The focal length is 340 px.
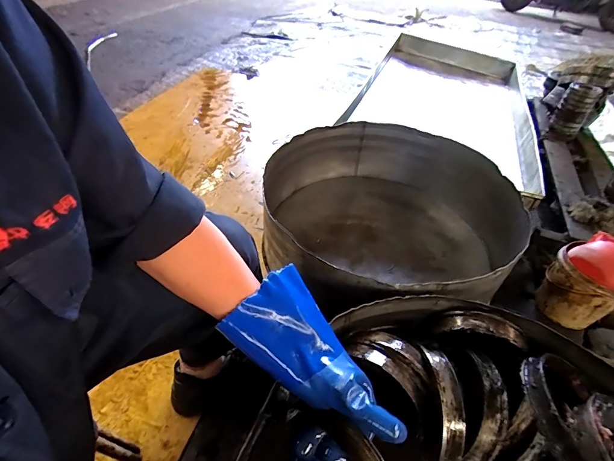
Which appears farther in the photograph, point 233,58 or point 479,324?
point 233,58

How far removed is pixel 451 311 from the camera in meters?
0.538

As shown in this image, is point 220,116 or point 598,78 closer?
point 598,78

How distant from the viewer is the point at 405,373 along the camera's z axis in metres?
0.462

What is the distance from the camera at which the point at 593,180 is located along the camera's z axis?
1273 millimetres

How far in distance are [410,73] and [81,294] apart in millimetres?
2234

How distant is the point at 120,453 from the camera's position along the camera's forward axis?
0.613 meters

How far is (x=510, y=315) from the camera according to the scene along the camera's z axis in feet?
1.720

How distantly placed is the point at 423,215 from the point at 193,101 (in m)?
1.510

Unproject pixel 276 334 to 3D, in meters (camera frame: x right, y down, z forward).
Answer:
(-0.033, 0.115, 0.372)

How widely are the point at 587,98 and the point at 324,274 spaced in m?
1.514

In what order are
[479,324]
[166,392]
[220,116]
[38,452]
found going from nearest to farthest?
[38,452], [479,324], [166,392], [220,116]

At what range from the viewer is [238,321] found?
372mm

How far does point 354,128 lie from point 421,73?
1.361 m

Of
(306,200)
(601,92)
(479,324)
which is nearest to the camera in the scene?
(479,324)

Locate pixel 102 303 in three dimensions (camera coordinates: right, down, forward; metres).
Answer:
(-0.239, 0.085, 0.393)

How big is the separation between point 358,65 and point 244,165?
4.623ft

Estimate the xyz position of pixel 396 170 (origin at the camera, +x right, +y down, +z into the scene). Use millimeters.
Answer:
(277, -186, 1042)

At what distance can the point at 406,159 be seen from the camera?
1.017m

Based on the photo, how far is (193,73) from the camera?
6.886 ft

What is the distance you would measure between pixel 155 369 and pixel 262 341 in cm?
57.3

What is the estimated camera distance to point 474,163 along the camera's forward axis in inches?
34.59

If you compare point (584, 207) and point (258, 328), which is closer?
point (258, 328)
